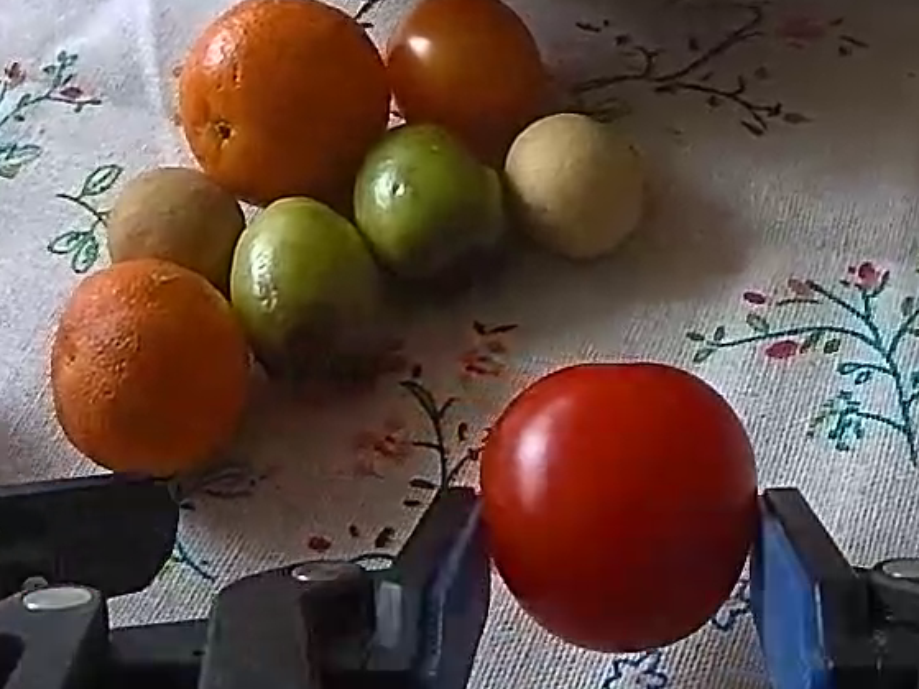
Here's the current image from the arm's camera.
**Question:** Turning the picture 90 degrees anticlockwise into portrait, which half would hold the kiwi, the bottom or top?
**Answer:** bottom

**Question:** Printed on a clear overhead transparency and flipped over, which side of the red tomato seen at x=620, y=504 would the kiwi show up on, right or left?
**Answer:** right

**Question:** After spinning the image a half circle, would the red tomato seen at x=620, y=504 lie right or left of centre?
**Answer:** left

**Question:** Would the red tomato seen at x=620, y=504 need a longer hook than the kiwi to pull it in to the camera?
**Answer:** no

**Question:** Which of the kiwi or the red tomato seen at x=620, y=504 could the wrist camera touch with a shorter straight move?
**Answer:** the red tomato

